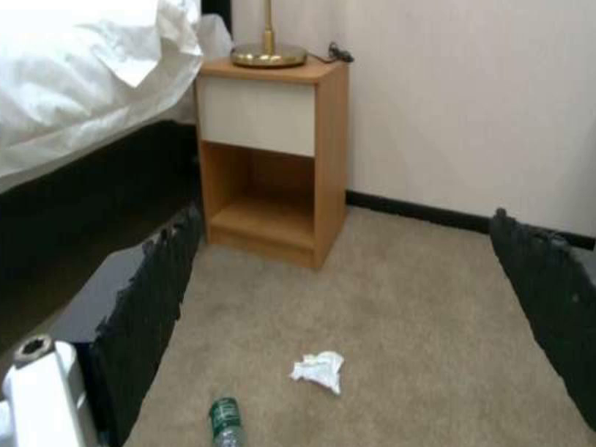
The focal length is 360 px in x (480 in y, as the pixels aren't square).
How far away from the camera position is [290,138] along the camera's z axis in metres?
0.97

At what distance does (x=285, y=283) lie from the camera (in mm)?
1038

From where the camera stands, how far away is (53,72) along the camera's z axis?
72.4 cm

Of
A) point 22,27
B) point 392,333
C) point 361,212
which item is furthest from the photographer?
point 361,212

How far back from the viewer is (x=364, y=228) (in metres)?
1.25

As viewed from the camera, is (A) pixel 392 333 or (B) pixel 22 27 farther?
(A) pixel 392 333

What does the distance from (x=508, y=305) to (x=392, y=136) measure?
1.830 ft

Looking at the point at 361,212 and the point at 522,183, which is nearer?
the point at 522,183

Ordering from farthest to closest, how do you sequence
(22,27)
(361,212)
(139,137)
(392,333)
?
(361,212), (139,137), (392,333), (22,27)

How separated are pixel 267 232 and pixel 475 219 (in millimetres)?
719

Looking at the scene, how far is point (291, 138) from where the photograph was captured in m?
0.97

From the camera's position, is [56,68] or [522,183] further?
[522,183]

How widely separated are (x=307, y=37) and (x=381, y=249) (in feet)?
2.01

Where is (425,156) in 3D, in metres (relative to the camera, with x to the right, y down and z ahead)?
(0.445, -0.176, 1.216)

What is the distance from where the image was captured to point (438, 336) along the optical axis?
0.86 metres

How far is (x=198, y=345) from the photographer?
34.32 inches

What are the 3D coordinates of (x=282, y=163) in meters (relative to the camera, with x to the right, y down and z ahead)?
(-0.052, -0.171, 1.351)

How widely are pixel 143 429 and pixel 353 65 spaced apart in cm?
100.5

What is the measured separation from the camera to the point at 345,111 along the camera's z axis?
115.8 cm

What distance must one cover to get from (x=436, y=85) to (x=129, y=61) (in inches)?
34.84

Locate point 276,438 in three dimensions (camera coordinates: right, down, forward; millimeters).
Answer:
(-40, 310, 685)

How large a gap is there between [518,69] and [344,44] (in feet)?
1.79

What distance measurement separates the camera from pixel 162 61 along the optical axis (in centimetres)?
87.5
